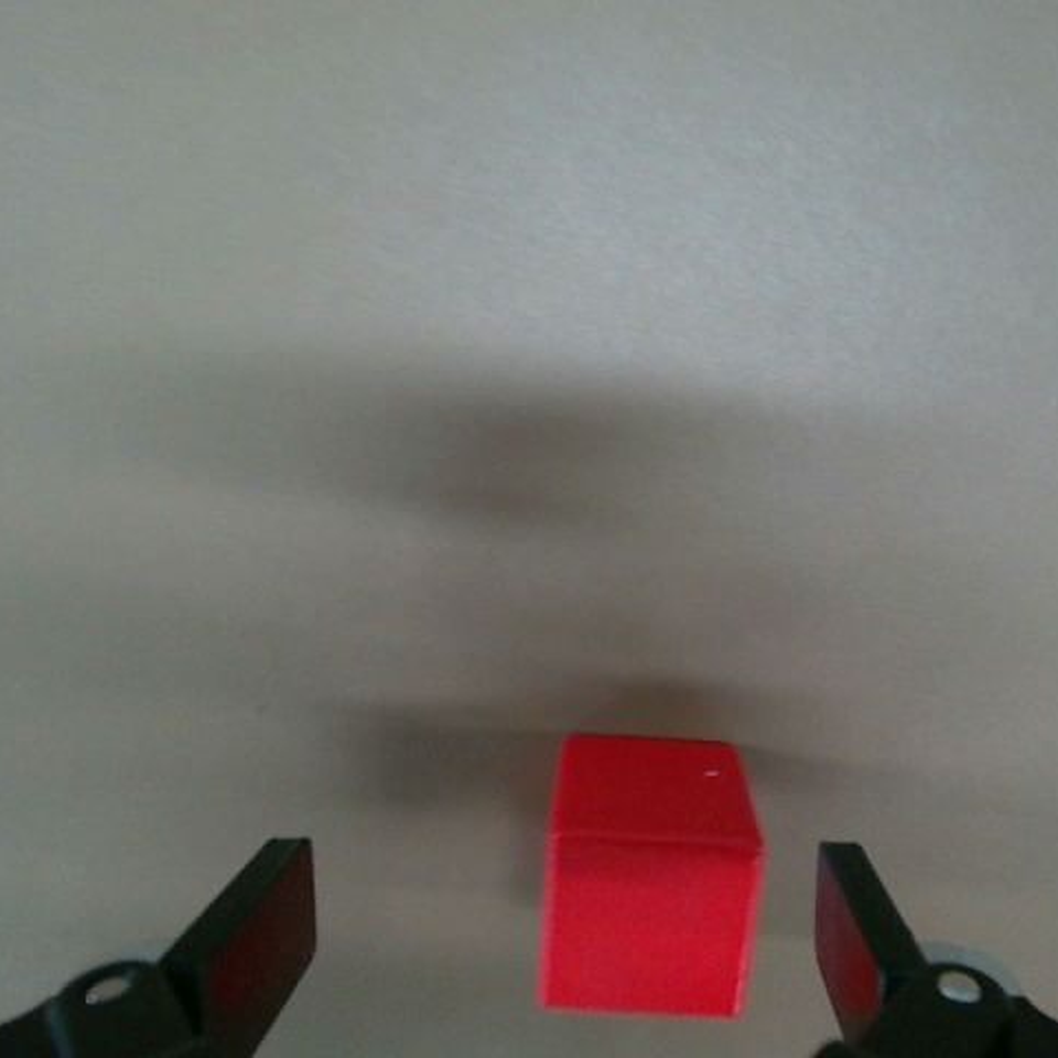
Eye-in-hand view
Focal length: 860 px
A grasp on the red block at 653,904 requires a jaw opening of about 49 mm.
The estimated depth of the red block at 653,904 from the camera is 196 mm.
